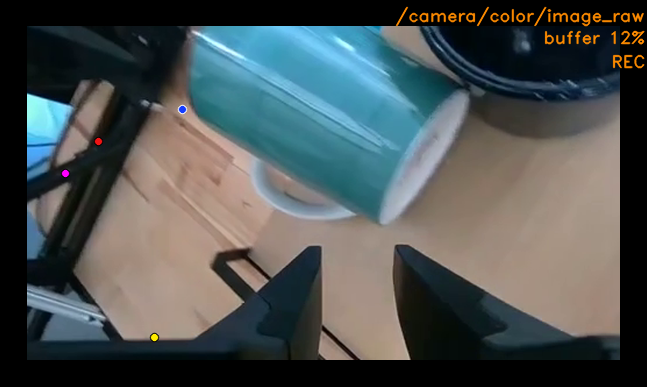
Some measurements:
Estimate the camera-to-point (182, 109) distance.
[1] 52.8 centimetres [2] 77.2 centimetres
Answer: 1
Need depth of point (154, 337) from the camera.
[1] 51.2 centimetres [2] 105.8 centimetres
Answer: 1
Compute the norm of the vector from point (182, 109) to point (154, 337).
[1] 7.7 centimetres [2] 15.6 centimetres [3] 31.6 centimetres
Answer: 3
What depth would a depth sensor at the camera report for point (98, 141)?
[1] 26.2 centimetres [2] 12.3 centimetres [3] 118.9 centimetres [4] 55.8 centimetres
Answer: 4
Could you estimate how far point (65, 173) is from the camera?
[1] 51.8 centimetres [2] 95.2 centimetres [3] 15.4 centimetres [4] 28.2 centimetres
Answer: 1
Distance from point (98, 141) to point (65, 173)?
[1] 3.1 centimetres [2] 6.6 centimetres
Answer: 2
